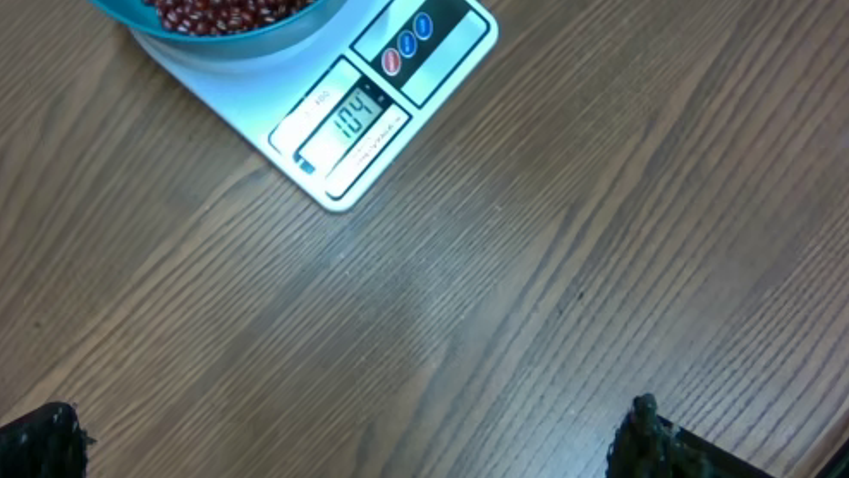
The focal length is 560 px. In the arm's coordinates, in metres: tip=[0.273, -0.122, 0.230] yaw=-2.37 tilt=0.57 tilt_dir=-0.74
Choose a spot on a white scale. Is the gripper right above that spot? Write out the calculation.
White scale: pixel (329, 102)
Spot straight below the gripper: (370, 343)
Gap right in the image: about -0.024 m
Gap up in the image: about 0.139 m
Image right, in the arm's axes = (cos(yaw), sin(yaw)) = (cos(-2.37), sin(-2.37)) = (-0.717, -0.697)
Image up, in the arm's axes = (-sin(yaw), cos(yaw)) = (0.697, -0.717)
Move = gap right * image right + gap up * image up = -0.024 * (-0.717, -0.697) + 0.139 * (0.697, -0.717) = (0.114, -0.083) m
Goal = tip + move = (0.273, -0.122) + (0.114, -0.083) = (0.387, -0.205) m
Length of the move = sqrt(0.114^2 + (-0.083)^2) = 0.141 m
Lined up (within 0.02 m)? 0.141 >= 0.02, so no
